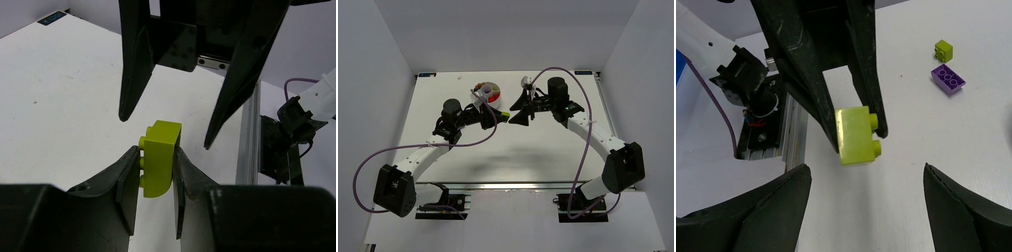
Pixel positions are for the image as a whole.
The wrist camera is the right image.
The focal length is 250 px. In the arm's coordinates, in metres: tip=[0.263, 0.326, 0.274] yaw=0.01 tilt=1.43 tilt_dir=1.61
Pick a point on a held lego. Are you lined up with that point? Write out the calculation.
Held lego: at (855, 136)
Where the gripper would land if lowered vertically: (866, 170)
Error right in the image ≈ -0.002 m
Error up in the image ≈ 0.011 m
Image right, in the arm's axes = (cos(yaw), sin(yaw)) = (cos(0.01), sin(0.01)) = (1.000, 0.010)
Image up, in the arm's axes = (-sin(yaw), cos(yaw)) = (-0.010, 1.000)
Move = error right · image right + error up · image up = -0.002 · (1.000, 0.010) + 0.011 · (-0.010, 1.000) = (-0.002, 0.011) m
Target = tip + move = (0.263, 0.326) + (-0.002, 0.011) = (0.261, 0.337) m
Length of the move = √((-0.002)² + 0.011²) = 0.011 m
Lined up (within 0.02 m)? 0.011 < 0.02, so yes
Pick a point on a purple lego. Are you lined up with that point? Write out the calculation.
Purple lego: at (948, 78)
Where the gripper would land if lowered vertically: (866, 170)
Error right in the image ≈ 0.094 m
Error up in the image ≈ 0.284 m
Image right, in the arm's axes = (cos(yaw), sin(yaw)) = (cos(0.01), sin(0.01)) = (1.000, 0.010)
Image up, in the arm's axes = (-sin(yaw), cos(yaw)) = (-0.010, 1.000)
Move = error right · image right + error up · image up = 0.094 · (1.000, 0.010) + 0.284 · (-0.010, 1.000) = (0.091, 0.285) m
Target = tip + move = (0.263, 0.326) + (0.091, 0.285) = (0.354, 0.611) m
Length of the move = √(0.091² + 0.285²) = 0.299 m
Lined up (within 0.02 m)? 0.299 ≥ 0.02, so no
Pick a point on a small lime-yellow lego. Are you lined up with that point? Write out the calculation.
Small lime-yellow lego: at (944, 49)
Where the gripper would land if lowered vertically: (866, 170)
Error right in the image ≈ 0.093 m
Error up in the image ≈ 0.344 m
Image right, in the arm's axes = (cos(yaw), sin(yaw)) = (cos(0.01), sin(0.01)) = (1.000, 0.010)
Image up, in the arm's axes = (-sin(yaw), cos(yaw)) = (-0.010, 1.000)
Move = error right · image right + error up · image up = 0.093 · (1.000, 0.010) + 0.344 · (-0.010, 1.000) = (0.090, 0.345) m
Target = tip + move = (0.263, 0.326) + (0.090, 0.345) = (0.353, 0.671) m
Length of the move = √(0.090² + 0.345²) = 0.357 m
Lined up (within 0.02 m)? 0.357 ≥ 0.02, so no
